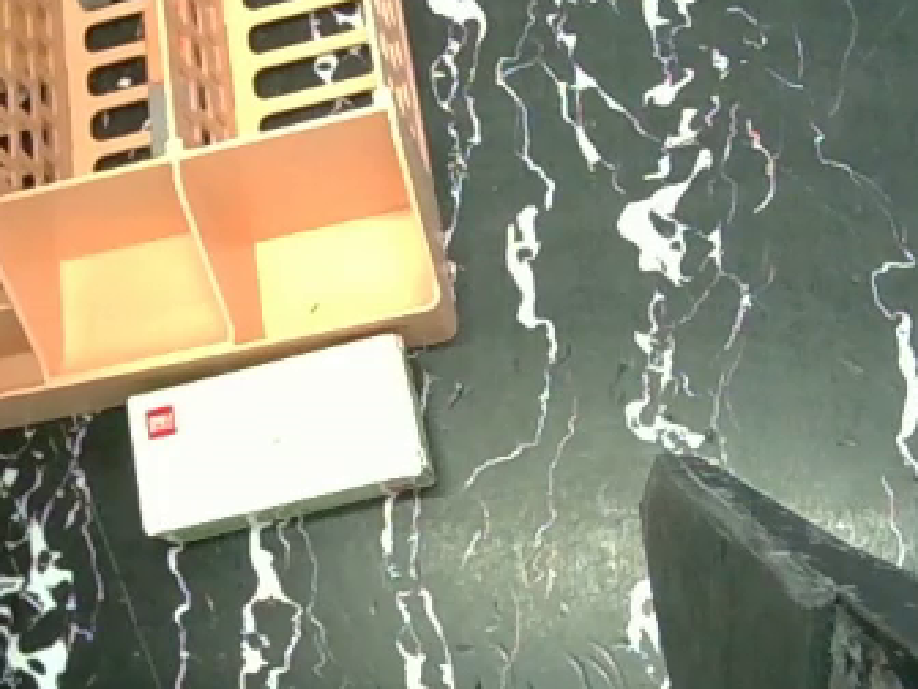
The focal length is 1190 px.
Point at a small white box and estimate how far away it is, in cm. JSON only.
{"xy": [290, 436], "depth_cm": 45.5}
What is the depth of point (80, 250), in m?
0.499
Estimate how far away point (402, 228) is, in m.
0.496
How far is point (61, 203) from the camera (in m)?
0.462
